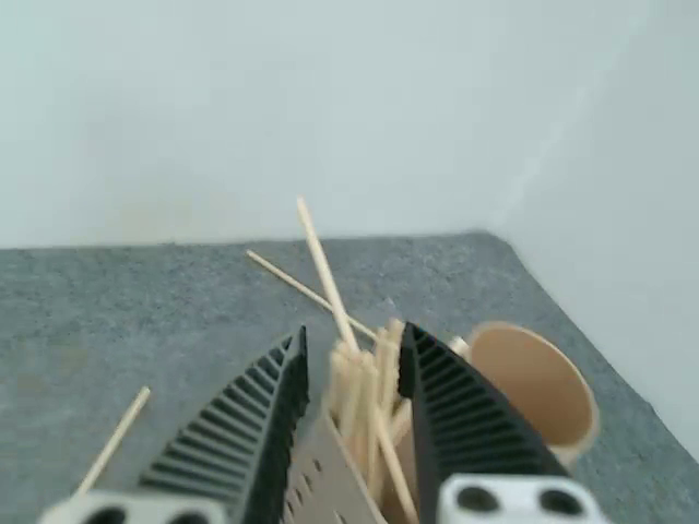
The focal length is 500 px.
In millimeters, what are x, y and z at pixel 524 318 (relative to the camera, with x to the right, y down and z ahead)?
(193, 62, 516)

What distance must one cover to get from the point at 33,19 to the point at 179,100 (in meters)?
0.108

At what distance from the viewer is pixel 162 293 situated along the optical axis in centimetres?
34.8

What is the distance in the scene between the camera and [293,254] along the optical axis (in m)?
0.424

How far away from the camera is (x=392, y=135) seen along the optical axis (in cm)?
49.9

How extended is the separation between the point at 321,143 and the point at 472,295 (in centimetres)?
21.3

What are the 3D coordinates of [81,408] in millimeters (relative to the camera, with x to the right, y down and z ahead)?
(-148, 86, 285)

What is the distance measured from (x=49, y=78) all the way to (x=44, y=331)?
184 mm

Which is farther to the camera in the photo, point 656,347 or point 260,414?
point 656,347

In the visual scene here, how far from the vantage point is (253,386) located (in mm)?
104

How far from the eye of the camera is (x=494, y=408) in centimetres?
9.6

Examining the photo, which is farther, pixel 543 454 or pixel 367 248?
pixel 367 248

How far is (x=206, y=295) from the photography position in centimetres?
36.3

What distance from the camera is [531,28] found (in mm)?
455

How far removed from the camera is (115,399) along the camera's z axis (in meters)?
0.296

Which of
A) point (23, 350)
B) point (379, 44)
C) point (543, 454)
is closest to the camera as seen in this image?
point (543, 454)

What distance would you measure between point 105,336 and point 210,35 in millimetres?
229

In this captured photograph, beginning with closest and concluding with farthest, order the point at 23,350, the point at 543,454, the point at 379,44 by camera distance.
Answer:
the point at 543,454 < the point at 23,350 < the point at 379,44

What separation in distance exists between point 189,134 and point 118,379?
0.215 m

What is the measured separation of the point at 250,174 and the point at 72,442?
27.4cm

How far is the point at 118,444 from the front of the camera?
0.928ft

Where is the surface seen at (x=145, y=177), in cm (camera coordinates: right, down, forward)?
(-16.7, -7.0, 42.8)
